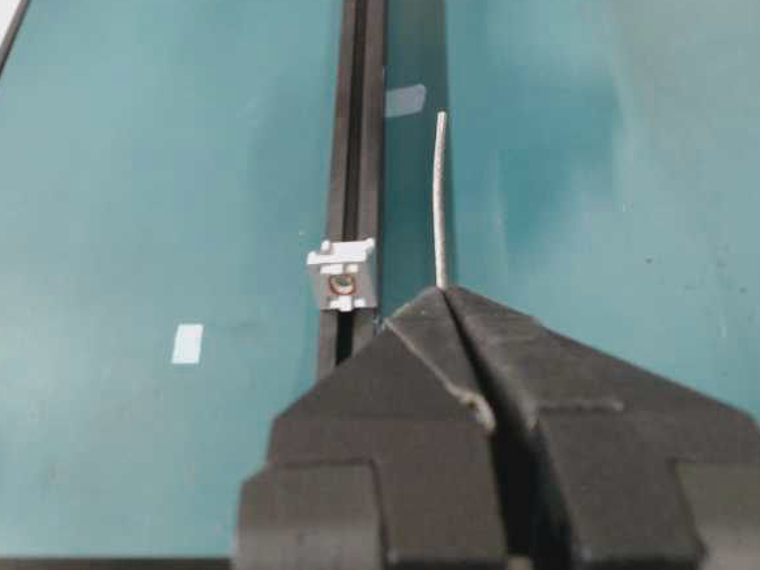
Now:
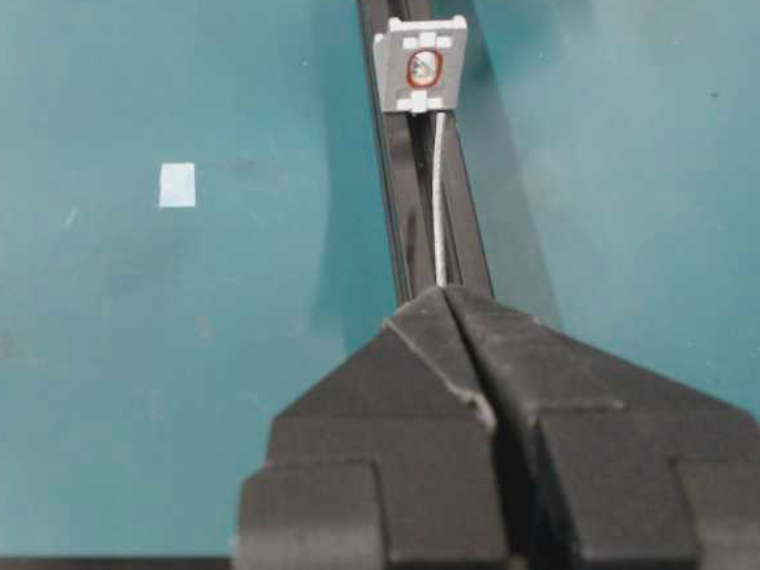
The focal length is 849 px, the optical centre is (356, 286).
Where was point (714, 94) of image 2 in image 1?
[650, 257]
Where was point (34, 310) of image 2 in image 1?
[73, 448]
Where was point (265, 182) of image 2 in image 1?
[254, 342]
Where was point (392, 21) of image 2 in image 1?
[311, 254]
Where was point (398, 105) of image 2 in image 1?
[331, 305]
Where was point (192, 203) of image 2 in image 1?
[197, 360]
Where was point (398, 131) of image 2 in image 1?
[328, 327]
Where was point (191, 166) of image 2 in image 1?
[200, 327]
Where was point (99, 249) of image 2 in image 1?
[124, 398]
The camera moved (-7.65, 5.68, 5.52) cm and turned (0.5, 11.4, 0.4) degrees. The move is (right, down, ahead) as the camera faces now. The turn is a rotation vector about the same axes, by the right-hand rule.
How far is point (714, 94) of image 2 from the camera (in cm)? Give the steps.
Same point in image 1: (650, 257)
Lens distortion: small
Without the rotation = (650, 257) rotated by (-0.5, -11.4, -0.4) degrees = (471, 264)
Disparity in x = 471 - 714 = -243 px
Pixels from centre = 471 - 356 = 115 px
Depth = (focal length * move right - pixels from centre * move ahead) / disparity = (849 * (-7.65) - 115 * 5.52) / (-243) = (-6494.85 - 634.8) / (-243) = -7129.65 / (-243) = 29.3 cm
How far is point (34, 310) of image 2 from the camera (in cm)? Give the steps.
Same point in image 1: (73, 448)
Lens distortion: small
Without the rotation = (73, 448) rotated by (-0.5, -11.4, -0.4) degrees = (-130, 474)
Disparity in x = -130 - 34 = -164 px
Pixels from centre = -130 - 356 = -486 px
Depth = (focal length * move right - pixels from centre * move ahead) / disparity = (849 * (-7.65) - (-486) * 5.52) / (-164) = (-6494.85 - (-2682.72)) / (-164) = -3812.13 / (-164) = 23.2 cm
